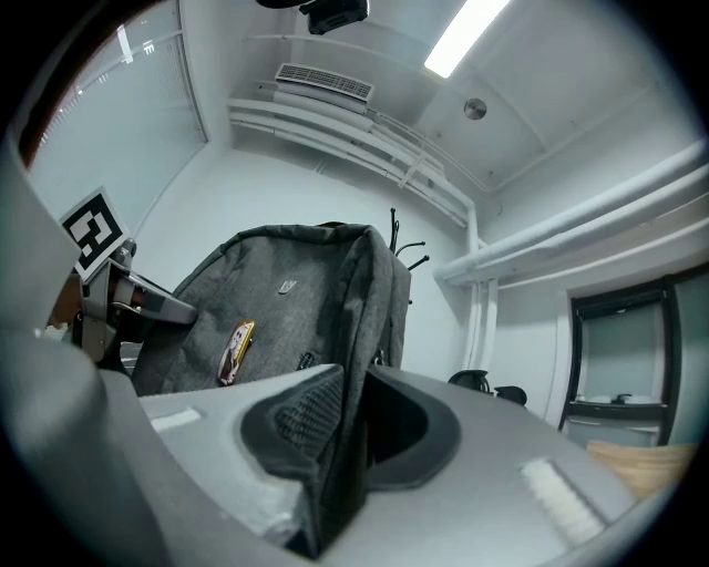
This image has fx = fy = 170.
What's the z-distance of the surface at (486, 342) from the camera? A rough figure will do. about 1.2 meters
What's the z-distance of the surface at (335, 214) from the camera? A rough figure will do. about 1.5 meters
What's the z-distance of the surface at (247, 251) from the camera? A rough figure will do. about 0.2 meters
